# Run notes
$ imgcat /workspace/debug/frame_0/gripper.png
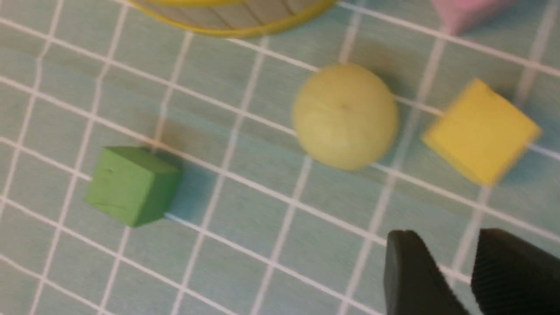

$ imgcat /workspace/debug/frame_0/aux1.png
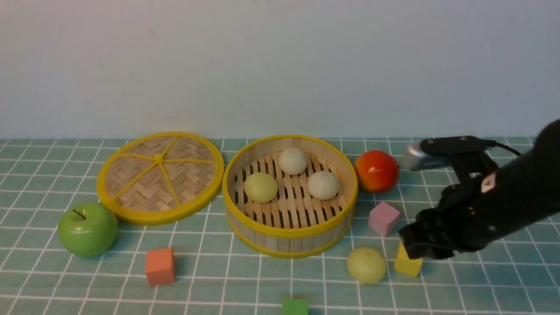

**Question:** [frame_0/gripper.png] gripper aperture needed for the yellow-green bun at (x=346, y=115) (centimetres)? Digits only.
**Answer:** 5.8

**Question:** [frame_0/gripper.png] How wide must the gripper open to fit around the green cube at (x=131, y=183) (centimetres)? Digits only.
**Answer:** 4.9

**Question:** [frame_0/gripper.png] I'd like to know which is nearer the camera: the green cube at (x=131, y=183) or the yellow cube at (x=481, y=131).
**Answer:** yellow cube

